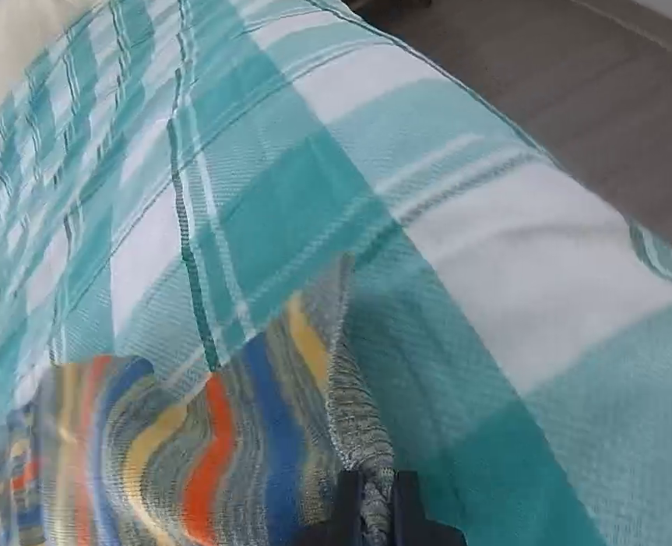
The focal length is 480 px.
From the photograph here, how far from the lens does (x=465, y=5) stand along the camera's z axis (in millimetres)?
1221

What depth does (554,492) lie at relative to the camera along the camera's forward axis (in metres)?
0.105

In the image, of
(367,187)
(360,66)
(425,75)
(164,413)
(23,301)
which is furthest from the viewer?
(23,301)

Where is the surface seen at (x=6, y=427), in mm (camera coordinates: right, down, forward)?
(-302, 122, 341)

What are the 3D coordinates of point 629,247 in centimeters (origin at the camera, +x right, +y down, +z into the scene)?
(9.5, -1.2, 13.7)

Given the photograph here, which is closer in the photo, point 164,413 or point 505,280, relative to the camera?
point 505,280

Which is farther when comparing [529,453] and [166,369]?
[166,369]

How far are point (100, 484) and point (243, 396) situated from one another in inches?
2.62

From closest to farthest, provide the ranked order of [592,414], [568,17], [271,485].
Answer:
[592,414]
[271,485]
[568,17]

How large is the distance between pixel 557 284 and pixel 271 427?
0.106 m

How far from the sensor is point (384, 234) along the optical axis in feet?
0.593

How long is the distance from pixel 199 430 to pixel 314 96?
0.194m

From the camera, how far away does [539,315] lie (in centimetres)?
13.3

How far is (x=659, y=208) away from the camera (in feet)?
2.084

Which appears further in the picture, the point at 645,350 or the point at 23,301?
the point at 23,301

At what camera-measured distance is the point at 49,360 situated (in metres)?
0.342

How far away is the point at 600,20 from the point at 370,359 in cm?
116.3

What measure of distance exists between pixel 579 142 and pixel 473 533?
0.846 m

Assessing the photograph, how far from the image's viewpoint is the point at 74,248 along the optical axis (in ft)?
1.374

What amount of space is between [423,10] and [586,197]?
142.3 cm

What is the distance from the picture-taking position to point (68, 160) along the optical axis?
2.607ft

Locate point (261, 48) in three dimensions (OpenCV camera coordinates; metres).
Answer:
(-0.065, -0.192, 0.372)

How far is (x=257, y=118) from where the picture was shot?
0.957 ft
